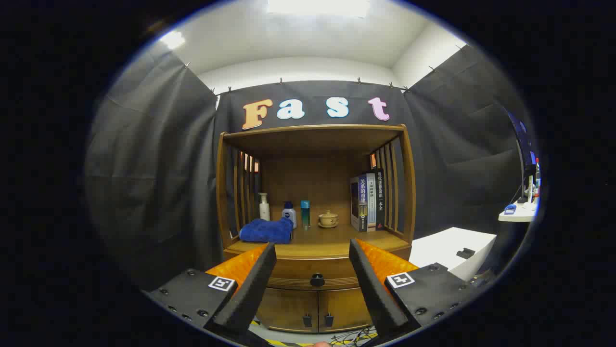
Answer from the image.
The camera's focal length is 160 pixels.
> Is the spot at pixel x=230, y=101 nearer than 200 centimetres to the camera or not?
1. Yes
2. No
1.
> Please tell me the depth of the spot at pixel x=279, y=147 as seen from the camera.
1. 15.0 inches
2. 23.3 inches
2.
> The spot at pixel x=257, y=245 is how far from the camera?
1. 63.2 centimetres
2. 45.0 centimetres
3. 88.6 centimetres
2.
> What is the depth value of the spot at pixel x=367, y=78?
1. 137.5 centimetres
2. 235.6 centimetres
1.
